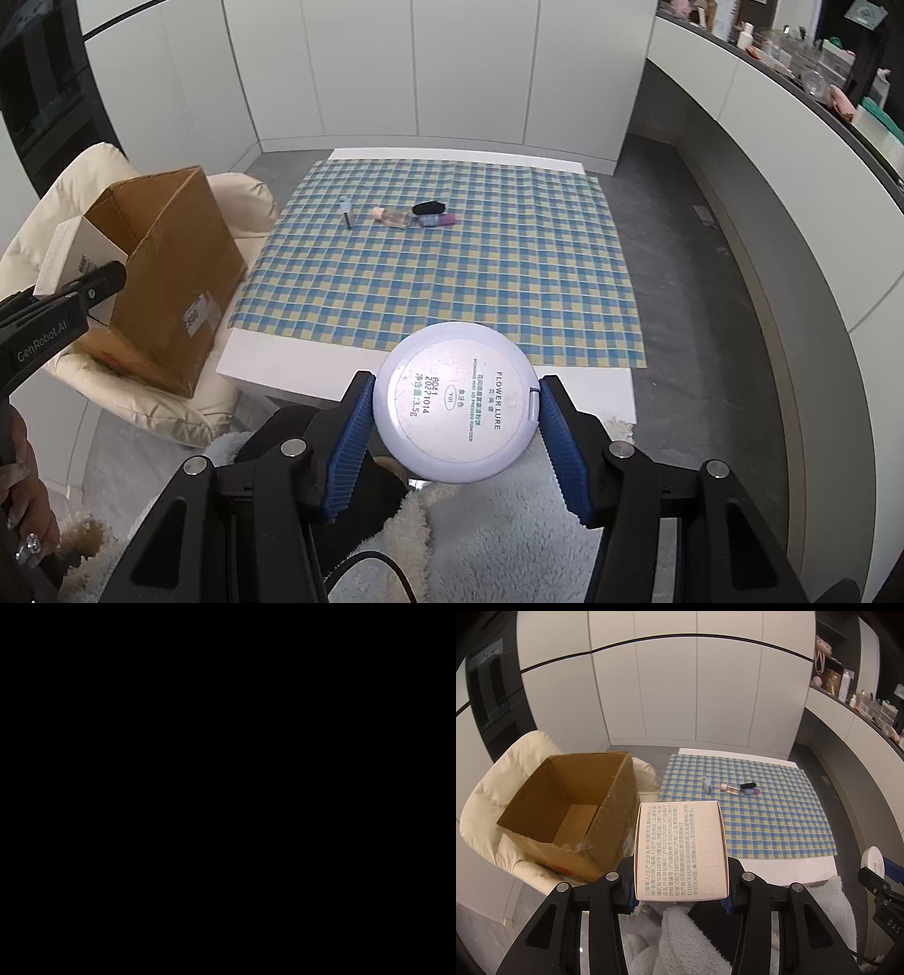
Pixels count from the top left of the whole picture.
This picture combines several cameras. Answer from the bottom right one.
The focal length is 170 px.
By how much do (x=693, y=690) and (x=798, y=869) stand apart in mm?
1331

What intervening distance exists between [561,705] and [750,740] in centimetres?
156.5

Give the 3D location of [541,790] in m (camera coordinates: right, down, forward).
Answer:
(-0.420, -0.031, 0.401)

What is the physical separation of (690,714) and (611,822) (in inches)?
50.25

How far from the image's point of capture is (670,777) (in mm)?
592

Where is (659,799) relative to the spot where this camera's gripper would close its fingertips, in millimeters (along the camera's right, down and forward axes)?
(-59, -39, 397)

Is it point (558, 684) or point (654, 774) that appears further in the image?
point (558, 684)

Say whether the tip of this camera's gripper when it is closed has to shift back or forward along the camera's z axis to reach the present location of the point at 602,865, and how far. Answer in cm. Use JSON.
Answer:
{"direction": "forward", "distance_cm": 14.9}

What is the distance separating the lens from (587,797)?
0.533 meters

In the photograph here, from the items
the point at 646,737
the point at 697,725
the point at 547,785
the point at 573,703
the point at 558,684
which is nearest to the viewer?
the point at 547,785

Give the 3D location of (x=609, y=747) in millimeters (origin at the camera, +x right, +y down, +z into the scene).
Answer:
(-731, -562, 1655)

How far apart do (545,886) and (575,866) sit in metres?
0.115

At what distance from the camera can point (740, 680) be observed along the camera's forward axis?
0.997 m

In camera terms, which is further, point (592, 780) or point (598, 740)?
point (598, 740)

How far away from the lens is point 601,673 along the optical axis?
1086 millimetres

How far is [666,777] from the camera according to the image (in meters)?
0.595

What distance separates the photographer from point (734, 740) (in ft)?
4.629

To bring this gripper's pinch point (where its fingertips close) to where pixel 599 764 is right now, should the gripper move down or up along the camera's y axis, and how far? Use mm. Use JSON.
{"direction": "up", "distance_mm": 134}

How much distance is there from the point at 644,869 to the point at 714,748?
1573 millimetres

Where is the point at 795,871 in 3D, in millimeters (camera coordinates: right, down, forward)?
(305, 184, 349)

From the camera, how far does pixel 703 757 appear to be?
67.1 centimetres

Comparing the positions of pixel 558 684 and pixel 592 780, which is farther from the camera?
pixel 558 684

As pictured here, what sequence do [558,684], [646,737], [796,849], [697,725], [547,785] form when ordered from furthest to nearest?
[646,737], [697,725], [558,684], [547,785], [796,849]

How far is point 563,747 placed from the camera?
1.027 meters

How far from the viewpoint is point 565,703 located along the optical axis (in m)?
0.908

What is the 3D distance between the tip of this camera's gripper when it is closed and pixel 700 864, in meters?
0.058

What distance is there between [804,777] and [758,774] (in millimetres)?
234
